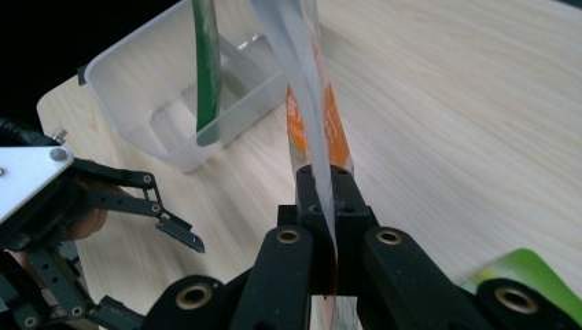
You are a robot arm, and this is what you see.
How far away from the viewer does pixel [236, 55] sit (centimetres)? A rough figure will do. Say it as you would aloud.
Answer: Forty-two centimetres
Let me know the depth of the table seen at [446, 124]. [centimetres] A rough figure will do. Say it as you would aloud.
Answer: Thirty centimetres
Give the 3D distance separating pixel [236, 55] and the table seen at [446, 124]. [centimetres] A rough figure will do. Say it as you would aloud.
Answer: Twenty-eight centimetres
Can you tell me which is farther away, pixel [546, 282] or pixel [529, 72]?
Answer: Pixel [529, 72]
